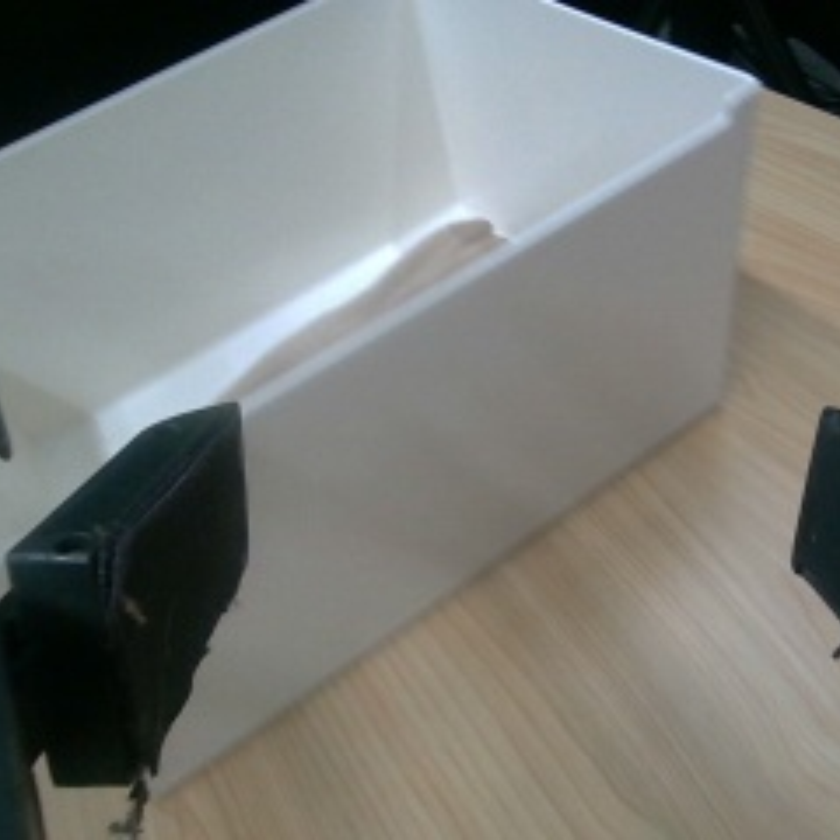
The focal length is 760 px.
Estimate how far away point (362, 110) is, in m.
0.389
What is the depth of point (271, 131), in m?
0.369
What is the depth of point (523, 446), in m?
0.267
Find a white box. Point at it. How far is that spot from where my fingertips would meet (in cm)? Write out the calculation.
Where the fingertips would meet: pixel (506, 463), depth ≈ 11.2 cm
White box: pixel (141, 243), depth ≈ 36.3 cm
Forward = object depth - fingertip depth = 36.3 - 11.2 = 25.1 cm
Right of the fingertips ≈ -15.5 cm
Down from the fingertips ≈ -9.1 cm
Distance = √(forward² + right² + down²) = √(25.1² + (-15.5)² + (-9.1)²) = 30.9 cm
